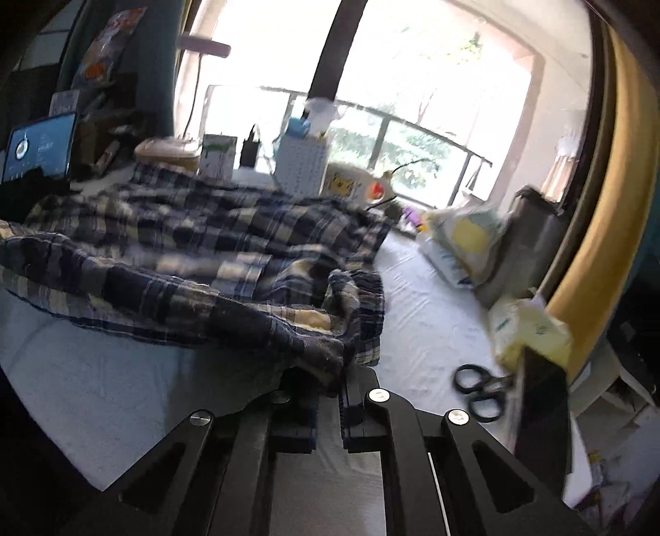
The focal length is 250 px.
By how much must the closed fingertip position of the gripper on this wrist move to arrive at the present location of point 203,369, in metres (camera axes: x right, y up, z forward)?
(-0.080, -0.018, 0.011)

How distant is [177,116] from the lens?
150.9cm

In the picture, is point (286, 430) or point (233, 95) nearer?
point (286, 430)

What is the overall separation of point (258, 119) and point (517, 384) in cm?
223.4

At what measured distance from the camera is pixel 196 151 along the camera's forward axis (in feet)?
1.405

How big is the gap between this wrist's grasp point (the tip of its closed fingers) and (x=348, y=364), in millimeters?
31

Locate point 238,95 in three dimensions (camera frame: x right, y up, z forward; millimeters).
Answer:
(-746, 1545, 1582)

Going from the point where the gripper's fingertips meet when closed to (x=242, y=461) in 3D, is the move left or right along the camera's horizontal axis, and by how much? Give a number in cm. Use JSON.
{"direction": "left", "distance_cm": 2.3}

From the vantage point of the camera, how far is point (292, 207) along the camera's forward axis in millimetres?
296

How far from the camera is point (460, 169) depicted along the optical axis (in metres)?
1.825

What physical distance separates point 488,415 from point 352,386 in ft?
0.482

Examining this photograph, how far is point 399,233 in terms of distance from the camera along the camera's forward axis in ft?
1.390

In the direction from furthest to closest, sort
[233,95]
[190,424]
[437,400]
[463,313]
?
[233,95] > [463,313] > [437,400] > [190,424]

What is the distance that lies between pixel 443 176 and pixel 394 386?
221.8 cm

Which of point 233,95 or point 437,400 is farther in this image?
point 233,95

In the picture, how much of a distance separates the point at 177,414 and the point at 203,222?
193 millimetres

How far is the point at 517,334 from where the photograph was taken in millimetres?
195

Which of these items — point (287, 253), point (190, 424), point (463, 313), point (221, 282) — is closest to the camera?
point (190, 424)

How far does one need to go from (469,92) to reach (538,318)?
2.320m

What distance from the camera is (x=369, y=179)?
455 millimetres

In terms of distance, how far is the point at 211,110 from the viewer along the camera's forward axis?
1644 mm

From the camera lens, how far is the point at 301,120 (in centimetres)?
39.4

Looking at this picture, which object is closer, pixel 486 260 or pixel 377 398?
pixel 377 398

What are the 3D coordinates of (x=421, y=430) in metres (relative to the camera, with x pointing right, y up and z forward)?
(0.029, -0.045, 0.065)

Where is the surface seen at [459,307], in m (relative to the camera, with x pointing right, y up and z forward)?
(0.155, -0.029, 0.271)

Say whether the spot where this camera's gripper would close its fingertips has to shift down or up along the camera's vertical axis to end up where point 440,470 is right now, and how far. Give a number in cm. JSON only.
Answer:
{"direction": "down", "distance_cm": 2.1}

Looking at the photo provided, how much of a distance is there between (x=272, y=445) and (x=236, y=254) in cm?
17.7
